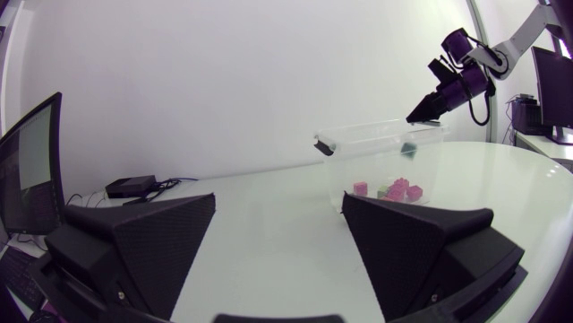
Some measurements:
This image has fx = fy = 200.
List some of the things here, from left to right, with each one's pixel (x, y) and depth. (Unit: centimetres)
black power adapter box: [139, 187], 65.4 cm
pink block: [360, 188], 35.1 cm
clear plastic bin: [379, 154], 33.6 cm
pink block: [396, 195], 35.9 cm
green block: [408, 150], 33.2 cm
pink block: [414, 193], 36.4 cm

